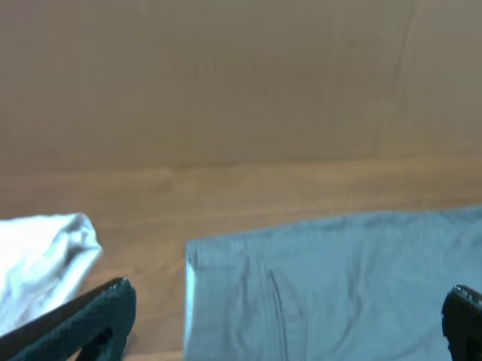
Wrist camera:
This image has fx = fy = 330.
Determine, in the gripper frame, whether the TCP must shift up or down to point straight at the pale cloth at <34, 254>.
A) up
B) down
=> B
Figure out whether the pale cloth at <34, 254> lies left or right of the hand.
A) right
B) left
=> B
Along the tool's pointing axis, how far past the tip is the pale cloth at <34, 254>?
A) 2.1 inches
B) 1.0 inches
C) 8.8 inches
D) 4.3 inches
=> C
